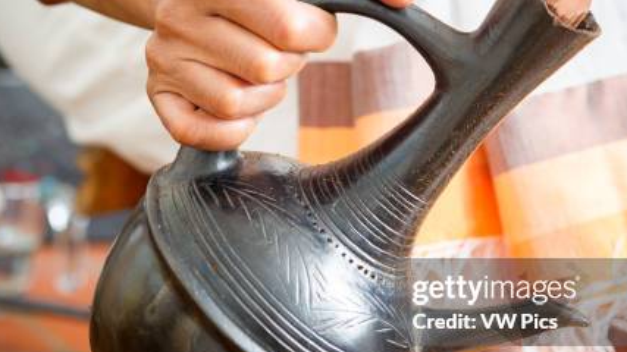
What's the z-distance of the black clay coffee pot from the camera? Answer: Estimated at 62.8 cm.
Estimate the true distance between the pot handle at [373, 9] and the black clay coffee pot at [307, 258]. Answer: roughly 10.6 cm
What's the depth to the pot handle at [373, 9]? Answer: Approximately 61.7 cm.
